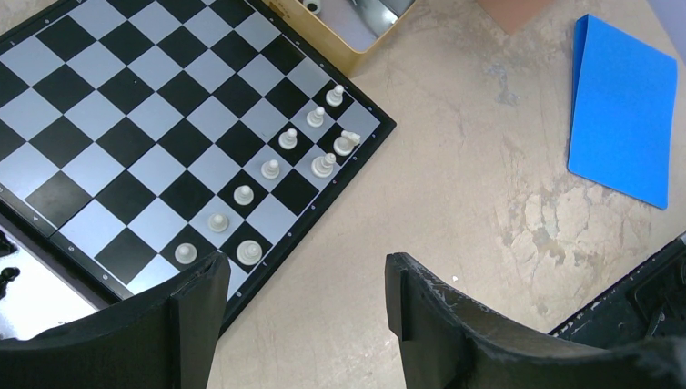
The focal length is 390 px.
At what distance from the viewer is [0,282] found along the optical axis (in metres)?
0.264

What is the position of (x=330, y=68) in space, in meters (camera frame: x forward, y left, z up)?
(0.381, 0.012, 0.123)

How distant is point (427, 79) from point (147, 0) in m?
0.287

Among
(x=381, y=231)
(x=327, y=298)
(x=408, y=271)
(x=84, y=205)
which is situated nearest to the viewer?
(x=408, y=271)

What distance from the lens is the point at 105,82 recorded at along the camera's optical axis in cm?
31.0

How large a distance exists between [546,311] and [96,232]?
42.9 cm

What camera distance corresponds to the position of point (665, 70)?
0.548 metres

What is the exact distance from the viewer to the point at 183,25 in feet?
1.125

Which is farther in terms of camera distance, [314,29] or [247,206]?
[314,29]

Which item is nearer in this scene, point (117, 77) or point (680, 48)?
point (117, 77)

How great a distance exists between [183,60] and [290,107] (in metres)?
0.101

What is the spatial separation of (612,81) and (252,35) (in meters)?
0.466

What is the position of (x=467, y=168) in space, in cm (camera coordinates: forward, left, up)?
(42.6, -13.4, 2.9)

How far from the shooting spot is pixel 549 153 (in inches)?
18.46

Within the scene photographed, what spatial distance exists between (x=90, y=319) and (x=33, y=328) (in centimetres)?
26.0

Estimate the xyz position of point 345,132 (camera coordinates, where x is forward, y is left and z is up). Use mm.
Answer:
(342, -2, 54)

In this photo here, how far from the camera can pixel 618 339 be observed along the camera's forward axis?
430 mm

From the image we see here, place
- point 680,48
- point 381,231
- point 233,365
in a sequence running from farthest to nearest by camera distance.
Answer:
point 680,48
point 381,231
point 233,365

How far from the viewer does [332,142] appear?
363 mm

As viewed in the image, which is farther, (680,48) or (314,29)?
(680,48)

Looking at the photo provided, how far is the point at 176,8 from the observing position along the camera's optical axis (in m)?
0.345

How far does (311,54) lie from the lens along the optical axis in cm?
37.9

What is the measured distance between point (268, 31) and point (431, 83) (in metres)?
0.185
